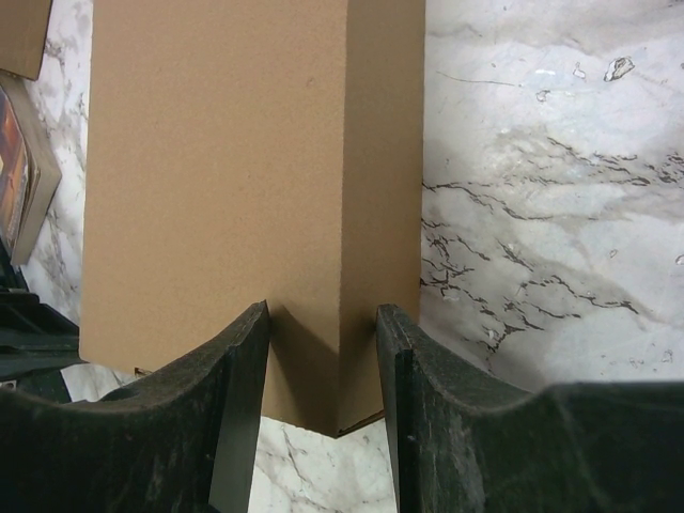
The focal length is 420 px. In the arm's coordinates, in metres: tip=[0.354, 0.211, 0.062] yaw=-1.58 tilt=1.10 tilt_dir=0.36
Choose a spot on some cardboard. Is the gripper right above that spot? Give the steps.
Cardboard: pixel (254, 144)
Where the gripper would land: (324, 310)
Offset right in the image ≈ -0.024 m
Offset up in the image ≈ 0.062 m
Image right, in the arm's axes = (cos(yaw), sin(yaw)) = (cos(-1.58), sin(-1.58)) = (-0.009, -1.000)
Image up, in the arm's axes = (-sin(yaw), cos(yaw)) = (1.000, -0.009)
Move = offset right × image right + offset up × image up = -0.024 × (-0.009, -1.000) + 0.062 × (1.000, -0.009) = (0.062, 0.023) m
Goal = tip + move = (0.354, 0.211) + (0.062, 0.023) = (0.416, 0.234) m
Distance to move = √(0.062² + 0.023²) = 0.066 m
Lined up (within 0.02 m)? 0.066 ≥ 0.02, so no
